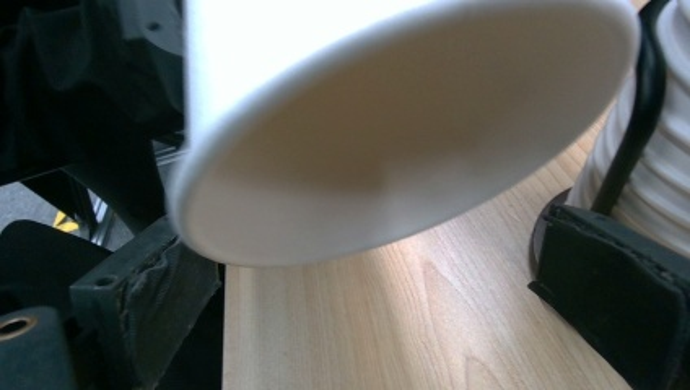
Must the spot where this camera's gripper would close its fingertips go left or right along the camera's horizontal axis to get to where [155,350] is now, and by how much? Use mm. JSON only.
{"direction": "left", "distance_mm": 43}

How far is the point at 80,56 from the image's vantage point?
0.27m

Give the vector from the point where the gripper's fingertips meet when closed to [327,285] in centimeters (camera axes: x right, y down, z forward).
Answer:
(-1.9, 4.9, 10.4)

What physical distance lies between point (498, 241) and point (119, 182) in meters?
0.40

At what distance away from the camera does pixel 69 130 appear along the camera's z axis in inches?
12.54

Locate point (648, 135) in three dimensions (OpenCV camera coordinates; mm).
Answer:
(90, -17, 104)

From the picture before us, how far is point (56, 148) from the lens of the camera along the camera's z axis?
32.6 cm

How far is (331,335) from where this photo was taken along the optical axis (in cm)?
19.6

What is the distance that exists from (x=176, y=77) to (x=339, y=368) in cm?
16.0

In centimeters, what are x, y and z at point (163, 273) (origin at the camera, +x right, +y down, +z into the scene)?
(-3.4, 1.5, 6.7)

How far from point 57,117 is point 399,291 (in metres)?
0.33

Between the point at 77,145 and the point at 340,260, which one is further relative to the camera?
the point at 77,145

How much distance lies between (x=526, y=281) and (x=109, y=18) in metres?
0.33

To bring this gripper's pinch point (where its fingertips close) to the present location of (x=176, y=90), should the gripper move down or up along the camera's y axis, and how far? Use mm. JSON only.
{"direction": "up", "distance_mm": 32}

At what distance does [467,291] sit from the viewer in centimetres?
19.8

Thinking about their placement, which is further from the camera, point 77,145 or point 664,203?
point 77,145

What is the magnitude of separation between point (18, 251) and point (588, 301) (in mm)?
338

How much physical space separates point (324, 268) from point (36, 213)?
138.2 centimetres

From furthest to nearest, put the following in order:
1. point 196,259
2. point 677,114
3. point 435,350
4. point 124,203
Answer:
point 124,203, point 435,350, point 677,114, point 196,259

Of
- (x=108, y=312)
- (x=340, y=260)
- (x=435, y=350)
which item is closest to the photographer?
(x=108, y=312)

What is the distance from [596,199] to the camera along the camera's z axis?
0.13 m

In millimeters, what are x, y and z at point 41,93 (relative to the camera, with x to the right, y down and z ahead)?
(-252, -84, 292)

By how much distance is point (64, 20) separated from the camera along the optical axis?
263 mm

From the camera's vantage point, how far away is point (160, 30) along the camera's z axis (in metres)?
0.08

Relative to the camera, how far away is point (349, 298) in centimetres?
20.9

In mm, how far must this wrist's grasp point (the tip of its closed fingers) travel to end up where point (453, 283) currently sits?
113

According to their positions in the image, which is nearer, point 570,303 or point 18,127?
point 570,303
